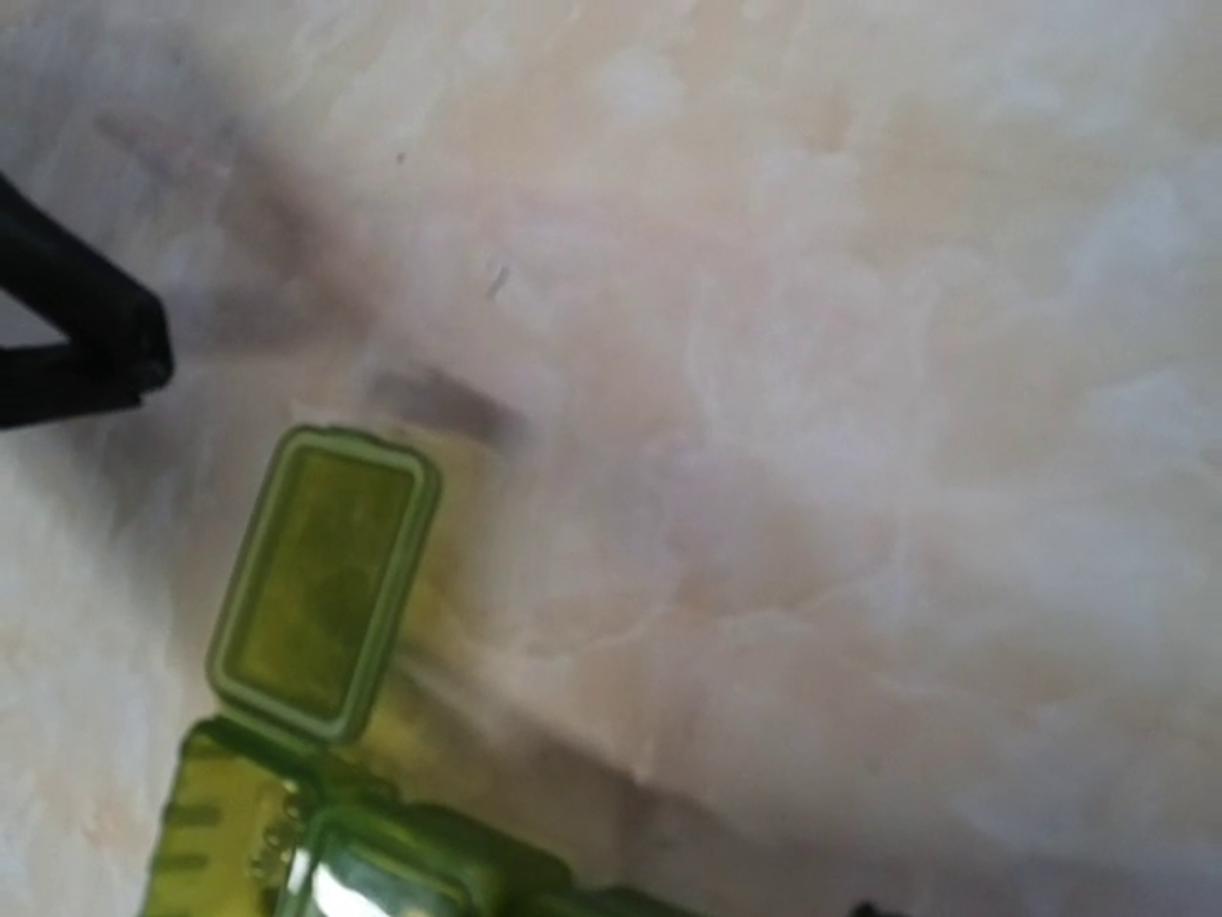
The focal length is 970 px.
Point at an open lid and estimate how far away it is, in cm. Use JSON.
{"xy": [321, 583], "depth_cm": 12.9}
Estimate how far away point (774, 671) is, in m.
0.12
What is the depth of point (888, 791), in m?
0.11
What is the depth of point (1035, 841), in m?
0.10
